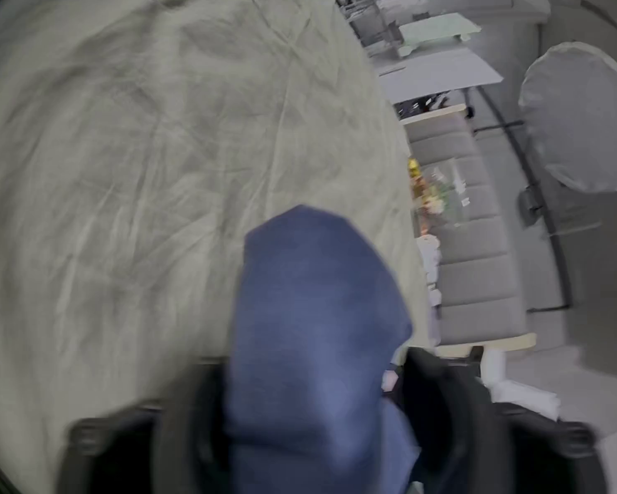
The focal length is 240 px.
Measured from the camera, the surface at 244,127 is 4.6 in away.
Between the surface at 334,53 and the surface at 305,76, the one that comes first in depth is the surface at 305,76.
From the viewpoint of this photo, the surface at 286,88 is 6.2 in away.
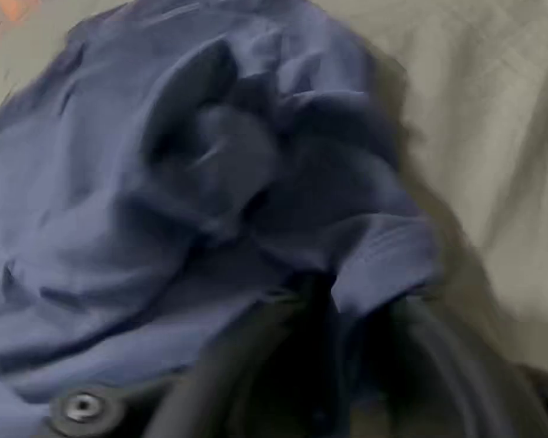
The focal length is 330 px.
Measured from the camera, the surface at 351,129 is 5.1 in away.
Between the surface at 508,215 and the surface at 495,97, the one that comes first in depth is the surface at 508,215.
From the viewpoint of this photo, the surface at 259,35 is 7.0 in away.
